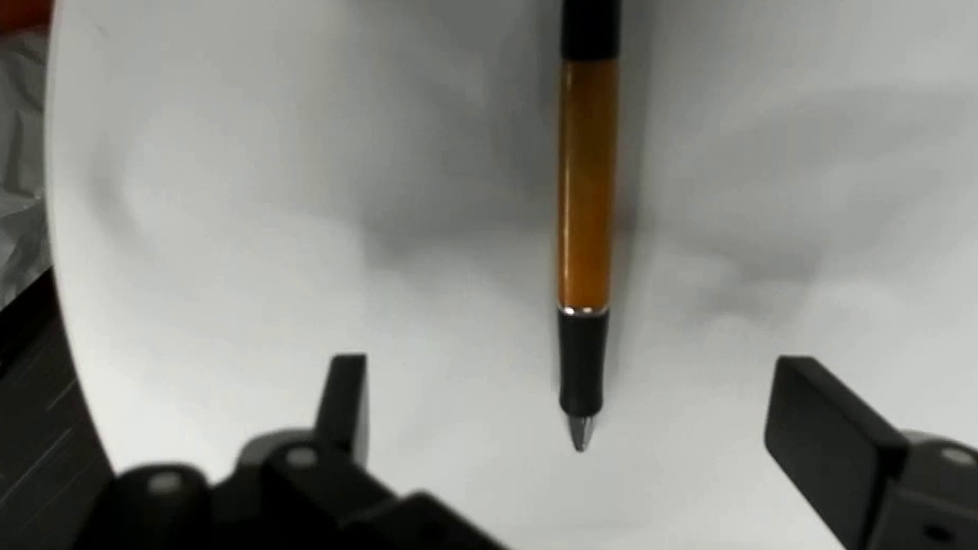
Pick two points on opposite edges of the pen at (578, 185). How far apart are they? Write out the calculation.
True size ≈ 1.3 cm
Edge pixels: (558, 185), (614, 186)
Size in pixels = √((614 − 558)² + (186 − 185)²) = 56 px
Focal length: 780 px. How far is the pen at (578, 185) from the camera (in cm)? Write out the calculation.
Depth = focal length × true size ÷ size in pixels = 780 × 1.3 ÷ 56 = 18.1 cm
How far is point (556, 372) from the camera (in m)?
0.217
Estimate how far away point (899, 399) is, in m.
0.201
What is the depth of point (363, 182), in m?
0.195
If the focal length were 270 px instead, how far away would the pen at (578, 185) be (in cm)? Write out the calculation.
Depth = focal length × true size ÷ size in pixels = 270 × 1.3 ÷ 56 = 6.3 cm
